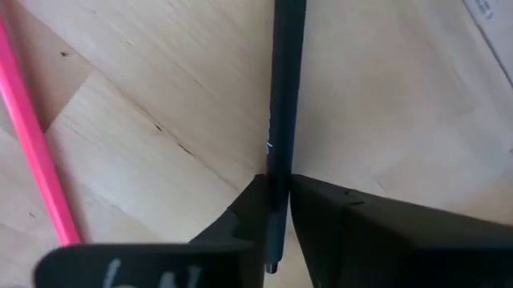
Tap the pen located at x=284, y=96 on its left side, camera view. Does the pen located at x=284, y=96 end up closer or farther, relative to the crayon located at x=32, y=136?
farther

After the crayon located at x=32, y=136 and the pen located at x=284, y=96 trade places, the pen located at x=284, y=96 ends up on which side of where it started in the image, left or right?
left

